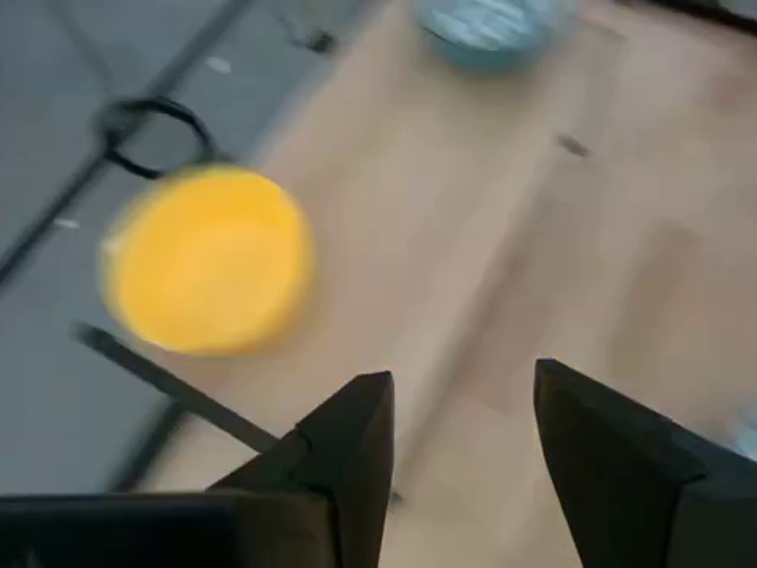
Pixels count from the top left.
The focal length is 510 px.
How much reach is still needed along the approach axis to get level with the yellow bowl at column 208, row 243? Answer in inches. Digits only.
9
gripper to the yellow bowl at column 208, row 243: go left or go right?
left
